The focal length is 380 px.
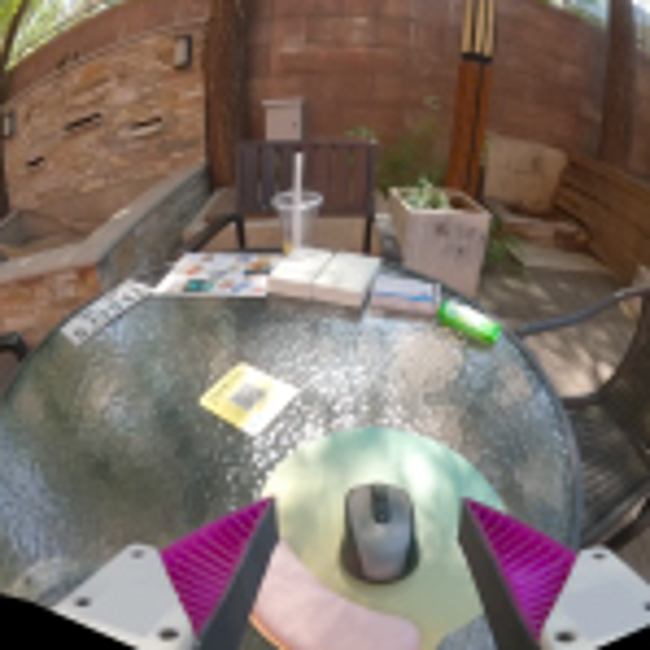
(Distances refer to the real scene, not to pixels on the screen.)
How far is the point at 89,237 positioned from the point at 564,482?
220.0 centimetres

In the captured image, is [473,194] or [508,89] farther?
[508,89]

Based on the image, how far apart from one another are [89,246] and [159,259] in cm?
60.5

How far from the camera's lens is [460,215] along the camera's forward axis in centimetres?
169.9

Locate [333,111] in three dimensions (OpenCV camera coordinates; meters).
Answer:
(0.026, -1.909, 3.010)

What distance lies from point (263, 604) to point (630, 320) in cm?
268.9

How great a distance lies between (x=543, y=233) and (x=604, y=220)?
581 millimetres

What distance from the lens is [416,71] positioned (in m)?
2.753

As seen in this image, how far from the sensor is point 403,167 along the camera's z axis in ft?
10.731

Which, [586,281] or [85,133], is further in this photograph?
[85,133]

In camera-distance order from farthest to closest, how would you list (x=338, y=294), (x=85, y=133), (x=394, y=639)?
1. (x=85, y=133)
2. (x=338, y=294)
3. (x=394, y=639)

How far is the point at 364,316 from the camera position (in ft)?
1.804

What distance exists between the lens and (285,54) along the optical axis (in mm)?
2683

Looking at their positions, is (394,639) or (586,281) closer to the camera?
(394,639)

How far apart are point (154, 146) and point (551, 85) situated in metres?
3.699

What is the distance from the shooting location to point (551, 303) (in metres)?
2.026

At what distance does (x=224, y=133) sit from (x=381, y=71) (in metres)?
1.433

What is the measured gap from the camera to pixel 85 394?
0.424 metres

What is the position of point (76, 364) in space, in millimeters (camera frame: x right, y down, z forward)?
(-371, 46, 472)

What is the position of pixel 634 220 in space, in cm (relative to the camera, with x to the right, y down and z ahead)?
(226.8, -87.9, 207.1)

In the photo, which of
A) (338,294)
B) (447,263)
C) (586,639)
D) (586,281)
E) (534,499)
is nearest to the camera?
(586,639)

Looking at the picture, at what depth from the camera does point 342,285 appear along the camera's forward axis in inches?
22.42

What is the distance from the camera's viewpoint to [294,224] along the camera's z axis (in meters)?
0.663
